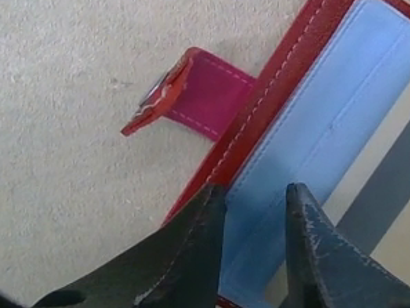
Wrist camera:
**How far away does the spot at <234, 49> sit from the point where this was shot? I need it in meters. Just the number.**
0.150

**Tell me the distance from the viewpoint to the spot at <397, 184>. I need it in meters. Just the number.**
0.147

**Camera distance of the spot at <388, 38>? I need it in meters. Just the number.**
0.138

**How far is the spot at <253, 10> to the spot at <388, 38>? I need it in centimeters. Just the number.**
3.8

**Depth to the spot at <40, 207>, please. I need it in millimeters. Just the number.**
161

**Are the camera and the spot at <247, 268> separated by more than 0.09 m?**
Yes.

